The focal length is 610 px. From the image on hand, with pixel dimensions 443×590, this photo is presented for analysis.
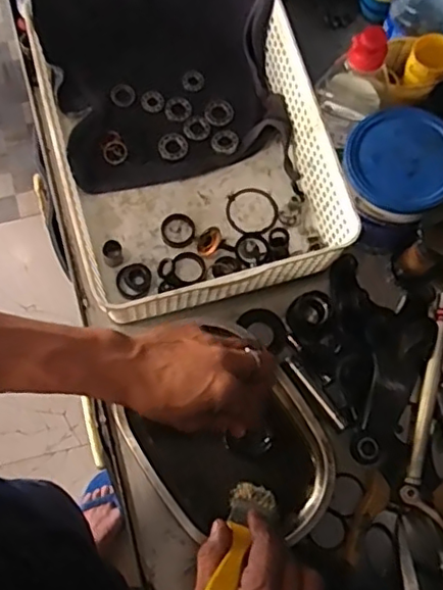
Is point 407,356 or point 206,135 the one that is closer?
point 407,356

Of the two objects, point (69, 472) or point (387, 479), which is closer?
point (387, 479)

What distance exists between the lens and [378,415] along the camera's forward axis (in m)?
0.56

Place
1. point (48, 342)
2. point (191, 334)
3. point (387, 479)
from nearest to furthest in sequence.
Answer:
point (48, 342)
point (191, 334)
point (387, 479)

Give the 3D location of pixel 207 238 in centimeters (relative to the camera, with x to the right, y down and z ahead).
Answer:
(-1.5, -5.6, 61.5)

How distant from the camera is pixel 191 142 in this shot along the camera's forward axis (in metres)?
0.65

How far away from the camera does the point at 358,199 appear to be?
0.57 metres

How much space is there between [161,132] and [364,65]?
0.22 meters

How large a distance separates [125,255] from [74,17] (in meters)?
0.24

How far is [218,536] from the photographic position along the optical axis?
0.48 m

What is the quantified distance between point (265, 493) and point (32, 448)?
3.148ft

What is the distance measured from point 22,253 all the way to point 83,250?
1.06 meters

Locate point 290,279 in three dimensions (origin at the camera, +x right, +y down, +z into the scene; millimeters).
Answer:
(67, -15, 612)

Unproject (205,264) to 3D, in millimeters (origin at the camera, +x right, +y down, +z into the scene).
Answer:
(-17, -29, 613)

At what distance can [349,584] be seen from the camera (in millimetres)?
520

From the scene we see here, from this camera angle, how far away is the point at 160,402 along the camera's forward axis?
46.9 cm

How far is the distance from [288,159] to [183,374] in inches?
11.23

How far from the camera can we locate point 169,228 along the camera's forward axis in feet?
2.05

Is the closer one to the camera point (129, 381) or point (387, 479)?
point (129, 381)

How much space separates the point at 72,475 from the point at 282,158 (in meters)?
0.97

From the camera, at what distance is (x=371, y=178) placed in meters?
0.56

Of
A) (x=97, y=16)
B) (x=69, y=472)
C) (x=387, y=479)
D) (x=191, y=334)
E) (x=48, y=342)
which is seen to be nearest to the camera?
(x=48, y=342)

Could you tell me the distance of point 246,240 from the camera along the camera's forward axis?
0.63 m
